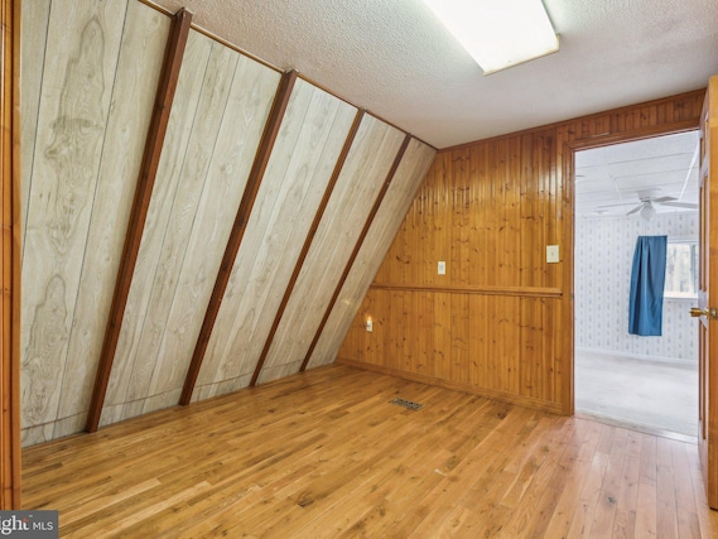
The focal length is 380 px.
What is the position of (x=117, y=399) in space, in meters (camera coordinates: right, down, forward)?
(-1.67, 0.90, 2.70)

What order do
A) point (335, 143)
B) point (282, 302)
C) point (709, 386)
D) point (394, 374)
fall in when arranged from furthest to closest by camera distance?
point (394, 374)
point (282, 302)
point (335, 143)
point (709, 386)

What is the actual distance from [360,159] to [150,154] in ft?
5.06

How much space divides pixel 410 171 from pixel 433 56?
1549 millimetres

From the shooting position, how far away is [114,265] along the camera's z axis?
2.20m

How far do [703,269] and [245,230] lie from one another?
2.86 meters

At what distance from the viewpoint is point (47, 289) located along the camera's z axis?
2.03m

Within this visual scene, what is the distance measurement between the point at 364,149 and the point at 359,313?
6.55ft

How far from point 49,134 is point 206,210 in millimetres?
817

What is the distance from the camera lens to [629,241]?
20.3 feet

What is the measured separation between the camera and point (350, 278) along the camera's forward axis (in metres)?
3.91

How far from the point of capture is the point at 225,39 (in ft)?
6.53

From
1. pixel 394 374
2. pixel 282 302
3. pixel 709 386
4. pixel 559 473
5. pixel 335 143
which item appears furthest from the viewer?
pixel 394 374

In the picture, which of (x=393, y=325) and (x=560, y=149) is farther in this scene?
(x=393, y=325)

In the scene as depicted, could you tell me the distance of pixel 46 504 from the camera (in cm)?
183

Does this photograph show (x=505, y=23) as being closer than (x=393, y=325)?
Yes

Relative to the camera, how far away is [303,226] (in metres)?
3.01

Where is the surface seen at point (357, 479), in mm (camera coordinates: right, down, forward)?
(-3, 1151, 2074)

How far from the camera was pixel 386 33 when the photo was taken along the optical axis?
1.92 m

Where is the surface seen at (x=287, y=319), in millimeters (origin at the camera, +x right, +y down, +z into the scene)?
(-660, 469, 3528)

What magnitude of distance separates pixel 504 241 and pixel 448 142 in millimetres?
1061

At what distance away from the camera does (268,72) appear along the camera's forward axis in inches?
87.5
